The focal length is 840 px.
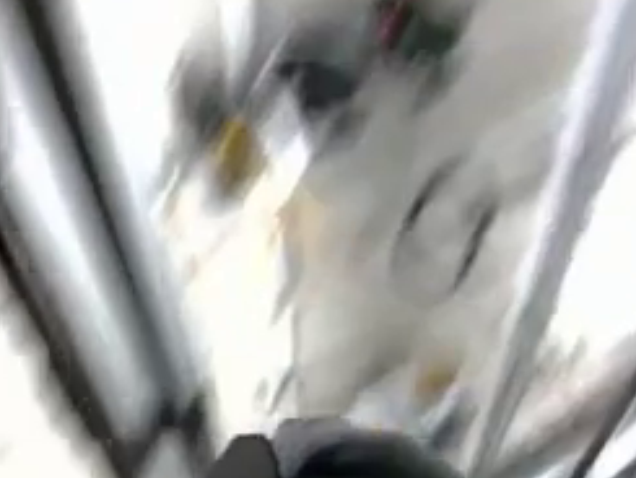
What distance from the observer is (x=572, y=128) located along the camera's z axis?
3131mm

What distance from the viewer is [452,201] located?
122.27 inches

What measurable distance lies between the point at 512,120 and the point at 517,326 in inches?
48.44

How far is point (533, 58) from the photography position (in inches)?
110.65

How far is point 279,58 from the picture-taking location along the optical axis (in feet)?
7.564

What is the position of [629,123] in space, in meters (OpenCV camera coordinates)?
(1.128, -0.412, 3.293)

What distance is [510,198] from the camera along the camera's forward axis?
10.690ft

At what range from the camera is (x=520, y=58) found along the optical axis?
9.130ft

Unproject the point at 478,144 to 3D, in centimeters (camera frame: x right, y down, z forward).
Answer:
(53.1, -31.1, 297.2)

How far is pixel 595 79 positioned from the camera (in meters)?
3.007

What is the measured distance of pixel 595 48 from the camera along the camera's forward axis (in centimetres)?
290.4
